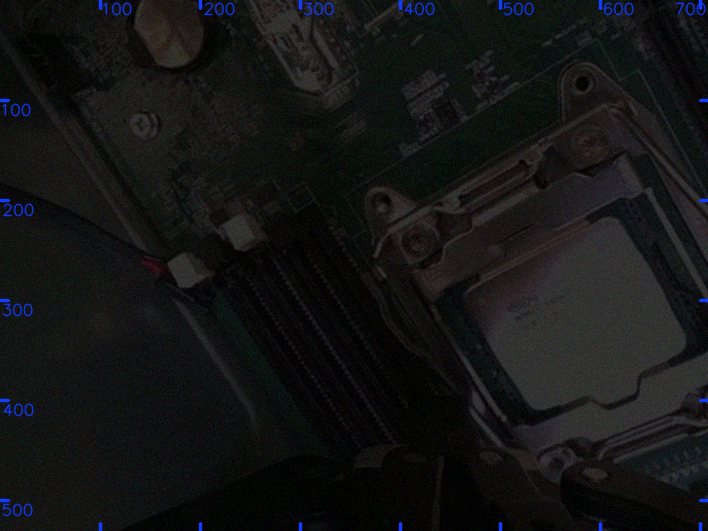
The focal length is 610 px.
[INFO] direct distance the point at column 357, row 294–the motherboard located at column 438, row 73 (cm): 6.1
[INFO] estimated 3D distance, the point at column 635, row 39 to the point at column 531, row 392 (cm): 8.8
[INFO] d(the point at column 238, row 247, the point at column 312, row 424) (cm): 6.1
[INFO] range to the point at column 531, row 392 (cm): 15.5
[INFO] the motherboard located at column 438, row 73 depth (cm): 14.6
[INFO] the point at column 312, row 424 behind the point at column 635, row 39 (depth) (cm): 5.2
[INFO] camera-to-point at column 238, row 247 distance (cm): 15.4
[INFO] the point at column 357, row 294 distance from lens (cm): 16.7
